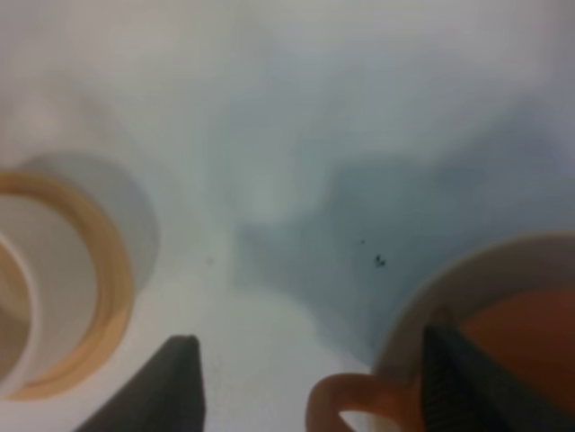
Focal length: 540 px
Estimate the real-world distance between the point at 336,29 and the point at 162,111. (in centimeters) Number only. 6.1
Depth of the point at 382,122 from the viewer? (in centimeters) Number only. 17.0
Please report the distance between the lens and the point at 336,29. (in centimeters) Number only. 16.9
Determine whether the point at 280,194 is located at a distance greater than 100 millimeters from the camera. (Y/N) Y
